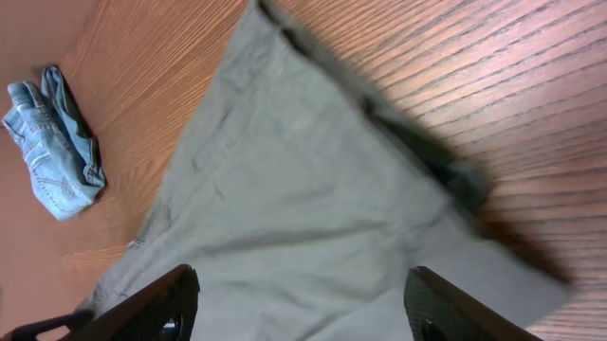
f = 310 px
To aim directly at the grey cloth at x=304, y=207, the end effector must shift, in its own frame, down.
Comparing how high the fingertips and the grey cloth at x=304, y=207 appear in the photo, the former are lower.
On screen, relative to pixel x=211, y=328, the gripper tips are higher.
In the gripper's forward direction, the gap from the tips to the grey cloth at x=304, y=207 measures 19 centimetres.
